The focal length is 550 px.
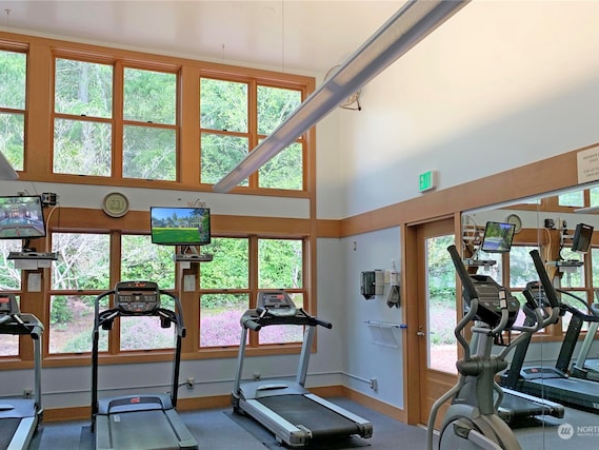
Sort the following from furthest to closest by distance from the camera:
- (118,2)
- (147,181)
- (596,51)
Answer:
(147,181) > (118,2) > (596,51)

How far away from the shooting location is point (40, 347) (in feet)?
21.5

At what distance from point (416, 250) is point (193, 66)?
4.24 meters

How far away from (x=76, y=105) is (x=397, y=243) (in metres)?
4.82

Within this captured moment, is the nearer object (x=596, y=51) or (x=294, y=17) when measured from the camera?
(x=596, y=51)

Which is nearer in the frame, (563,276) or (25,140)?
(563,276)

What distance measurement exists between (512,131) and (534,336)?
1.91 m

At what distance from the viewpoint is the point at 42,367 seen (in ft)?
23.3

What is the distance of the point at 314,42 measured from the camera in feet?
25.0

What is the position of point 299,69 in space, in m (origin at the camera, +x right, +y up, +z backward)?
(0.00, 2.47, -8.74)

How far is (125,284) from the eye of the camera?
665 centimetres

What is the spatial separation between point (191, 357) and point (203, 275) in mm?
1175

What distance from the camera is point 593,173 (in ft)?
14.0

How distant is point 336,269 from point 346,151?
73.5 inches

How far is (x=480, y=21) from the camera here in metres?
5.63

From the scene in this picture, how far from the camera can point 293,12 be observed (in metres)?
6.67

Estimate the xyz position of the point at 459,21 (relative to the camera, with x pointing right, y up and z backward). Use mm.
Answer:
(1737, 2206, -5982)

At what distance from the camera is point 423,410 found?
22.0ft

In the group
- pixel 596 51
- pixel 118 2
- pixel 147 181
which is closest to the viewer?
pixel 596 51

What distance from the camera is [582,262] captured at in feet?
14.3

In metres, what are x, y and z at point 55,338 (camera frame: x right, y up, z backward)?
(-3.26, -1.52, -7.34)

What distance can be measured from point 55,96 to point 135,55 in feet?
4.09

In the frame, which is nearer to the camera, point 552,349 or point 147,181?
point 552,349
